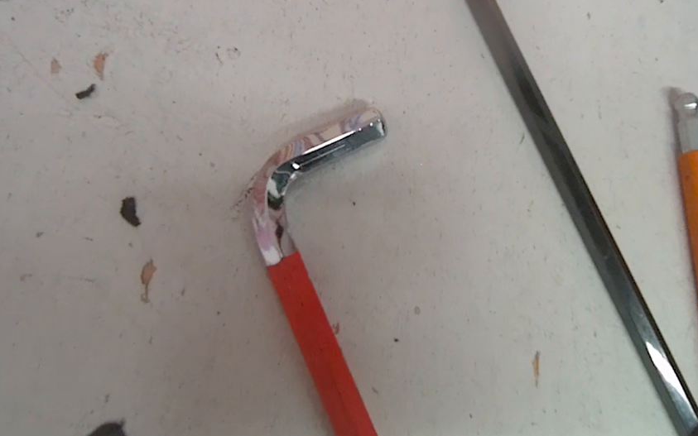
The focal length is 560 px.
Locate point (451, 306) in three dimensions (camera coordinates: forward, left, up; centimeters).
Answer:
(18.1, -3.4, -2.5)

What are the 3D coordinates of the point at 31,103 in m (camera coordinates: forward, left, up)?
(0.172, 0.093, 0.033)

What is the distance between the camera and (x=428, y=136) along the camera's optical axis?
18.8 centimetres

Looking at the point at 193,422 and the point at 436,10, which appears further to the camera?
the point at 436,10

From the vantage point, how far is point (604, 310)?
188mm

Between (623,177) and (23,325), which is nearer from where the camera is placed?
(23,325)

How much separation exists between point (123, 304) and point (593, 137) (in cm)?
16.3

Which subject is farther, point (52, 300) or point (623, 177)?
point (623, 177)

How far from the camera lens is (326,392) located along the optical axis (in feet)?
0.537

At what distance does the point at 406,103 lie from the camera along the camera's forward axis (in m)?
0.188

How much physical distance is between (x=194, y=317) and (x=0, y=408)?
0.166 feet

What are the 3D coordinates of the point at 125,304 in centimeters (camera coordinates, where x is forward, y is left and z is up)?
(16.8, 6.2, -2.2)

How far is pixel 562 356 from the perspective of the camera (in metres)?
0.183

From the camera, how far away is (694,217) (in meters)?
0.192

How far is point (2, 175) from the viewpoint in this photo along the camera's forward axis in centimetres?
16.9

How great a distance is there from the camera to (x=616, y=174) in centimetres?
19.5

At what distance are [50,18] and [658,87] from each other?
0.216 metres

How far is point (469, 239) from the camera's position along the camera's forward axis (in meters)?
0.184

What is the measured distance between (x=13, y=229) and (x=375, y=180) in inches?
4.11

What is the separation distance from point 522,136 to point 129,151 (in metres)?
0.130

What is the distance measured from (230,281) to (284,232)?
0.068ft
